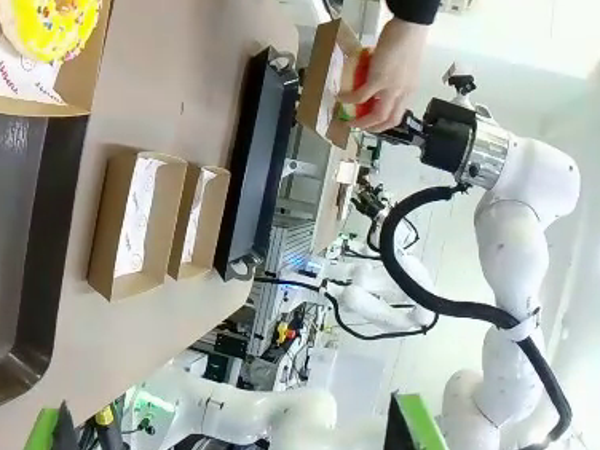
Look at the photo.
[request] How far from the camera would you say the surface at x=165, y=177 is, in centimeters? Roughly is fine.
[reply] 62
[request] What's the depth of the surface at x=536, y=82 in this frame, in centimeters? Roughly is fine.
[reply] 447
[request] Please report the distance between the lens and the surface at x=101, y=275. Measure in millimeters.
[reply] 511
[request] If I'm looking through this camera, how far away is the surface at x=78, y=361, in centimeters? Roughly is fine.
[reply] 53
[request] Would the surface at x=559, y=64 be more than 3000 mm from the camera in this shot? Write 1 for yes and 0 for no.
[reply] 1
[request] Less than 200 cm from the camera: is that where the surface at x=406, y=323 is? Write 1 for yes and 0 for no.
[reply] 0
